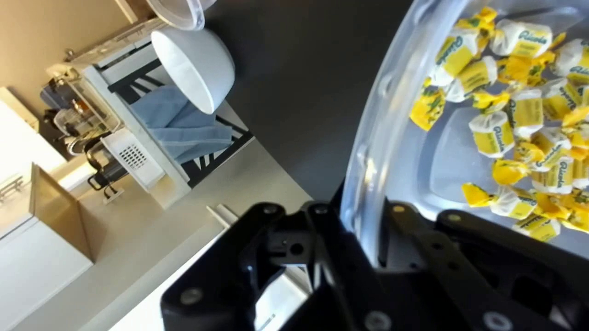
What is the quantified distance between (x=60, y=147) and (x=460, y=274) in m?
4.59

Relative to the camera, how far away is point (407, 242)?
0.10m

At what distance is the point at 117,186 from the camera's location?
230.3 cm

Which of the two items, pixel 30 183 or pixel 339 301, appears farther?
pixel 30 183

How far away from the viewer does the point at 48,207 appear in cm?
178.3

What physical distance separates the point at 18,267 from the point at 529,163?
1907 millimetres

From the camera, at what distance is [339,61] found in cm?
37.7

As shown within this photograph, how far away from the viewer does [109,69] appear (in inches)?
50.86

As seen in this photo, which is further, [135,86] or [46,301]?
[46,301]

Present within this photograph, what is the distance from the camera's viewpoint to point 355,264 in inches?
3.53

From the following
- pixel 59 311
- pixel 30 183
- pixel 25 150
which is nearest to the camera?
pixel 59 311

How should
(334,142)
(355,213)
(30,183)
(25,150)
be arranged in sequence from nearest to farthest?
(355,213)
(334,142)
(30,183)
(25,150)

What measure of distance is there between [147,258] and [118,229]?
46.7 centimetres

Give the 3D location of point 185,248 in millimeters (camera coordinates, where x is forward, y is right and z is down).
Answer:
(1502, -492, 363)

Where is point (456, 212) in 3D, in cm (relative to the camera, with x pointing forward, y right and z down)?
(12.4, 5.9, 1.7)

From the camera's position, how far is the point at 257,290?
101mm

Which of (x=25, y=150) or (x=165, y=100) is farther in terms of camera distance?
(x=25, y=150)

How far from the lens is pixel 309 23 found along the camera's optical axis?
372 millimetres

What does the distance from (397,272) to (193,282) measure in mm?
56

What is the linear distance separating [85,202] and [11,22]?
8.319 feet

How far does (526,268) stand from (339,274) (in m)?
0.06

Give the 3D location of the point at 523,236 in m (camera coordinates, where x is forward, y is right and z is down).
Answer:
(0.111, 0.074, 0.023)

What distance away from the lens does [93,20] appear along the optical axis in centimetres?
382.5
